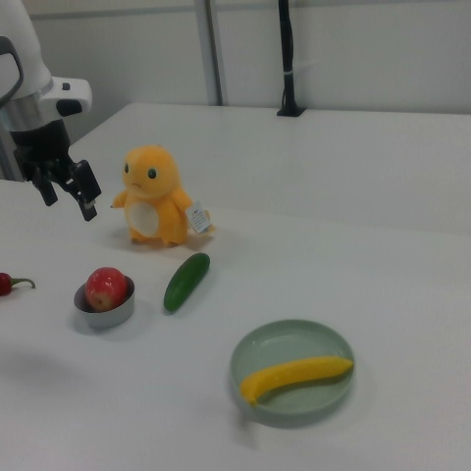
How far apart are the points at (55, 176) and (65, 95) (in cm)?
12.8
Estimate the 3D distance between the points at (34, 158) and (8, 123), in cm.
6.2
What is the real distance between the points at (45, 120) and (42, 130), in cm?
2.3
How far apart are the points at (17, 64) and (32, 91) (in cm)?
6.1
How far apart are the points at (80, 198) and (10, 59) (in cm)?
23.4
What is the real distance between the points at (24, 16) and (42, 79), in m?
0.081
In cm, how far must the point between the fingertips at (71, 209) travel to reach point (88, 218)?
5.0
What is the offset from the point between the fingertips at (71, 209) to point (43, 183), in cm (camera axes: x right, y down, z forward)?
-4.3, -4.0, -0.2
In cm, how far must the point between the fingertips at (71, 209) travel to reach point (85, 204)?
6.5
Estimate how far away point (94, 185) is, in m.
0.871
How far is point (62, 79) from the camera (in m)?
0.830
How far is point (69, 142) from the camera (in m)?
0.865
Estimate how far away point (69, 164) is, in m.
0.858
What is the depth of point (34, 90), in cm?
78.4
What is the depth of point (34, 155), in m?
0.836
